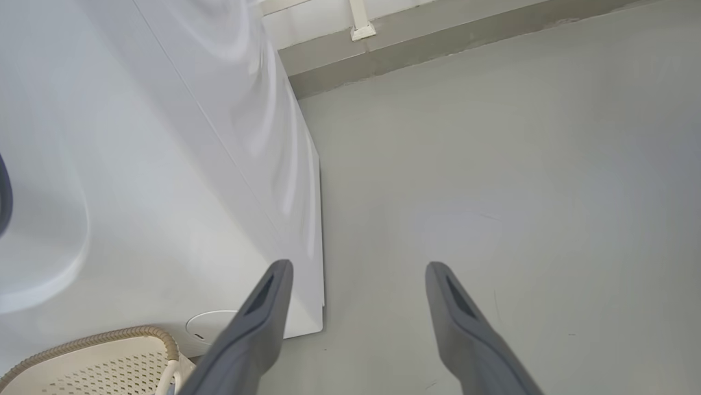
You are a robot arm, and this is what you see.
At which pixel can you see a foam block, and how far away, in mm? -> can't see any foam block
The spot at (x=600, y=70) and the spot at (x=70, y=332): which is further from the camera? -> the spot at (x=600, y=70)
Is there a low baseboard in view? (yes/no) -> yes
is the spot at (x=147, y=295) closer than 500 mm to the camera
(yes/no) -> yes
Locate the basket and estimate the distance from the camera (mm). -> (x=81, y=343), 382 mm
